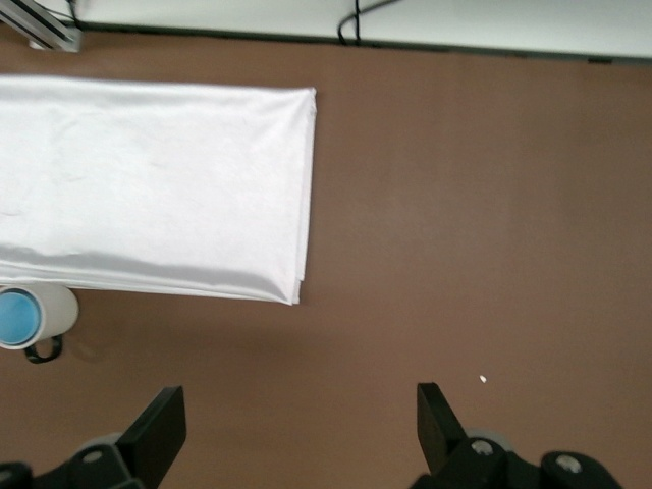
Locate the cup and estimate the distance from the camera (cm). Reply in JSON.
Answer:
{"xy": [14, 317], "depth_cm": 59.0}

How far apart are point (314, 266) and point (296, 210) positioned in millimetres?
96

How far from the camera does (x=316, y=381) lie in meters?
0.642

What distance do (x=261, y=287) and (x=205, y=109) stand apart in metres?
0.312

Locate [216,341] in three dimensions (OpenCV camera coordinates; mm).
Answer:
(-185, 158, 650)

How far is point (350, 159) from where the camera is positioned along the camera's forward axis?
648 millimetres

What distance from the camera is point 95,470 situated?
97 millimetres

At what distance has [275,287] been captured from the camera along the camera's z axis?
25.01 inches

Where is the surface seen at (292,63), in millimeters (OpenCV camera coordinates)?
(-59, -305, 656)

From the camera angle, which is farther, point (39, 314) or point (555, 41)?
point (555, 41)

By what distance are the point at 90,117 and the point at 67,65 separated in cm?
10.2

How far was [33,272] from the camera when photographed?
0.654m

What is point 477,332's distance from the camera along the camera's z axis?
2.078 feet

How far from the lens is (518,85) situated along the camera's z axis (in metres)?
0.639

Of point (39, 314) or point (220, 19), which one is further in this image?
point (220, 19)

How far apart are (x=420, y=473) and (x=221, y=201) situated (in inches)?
21.59

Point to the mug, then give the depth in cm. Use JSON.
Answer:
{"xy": [60, 305], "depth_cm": 62.1}

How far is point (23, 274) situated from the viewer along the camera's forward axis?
655mm
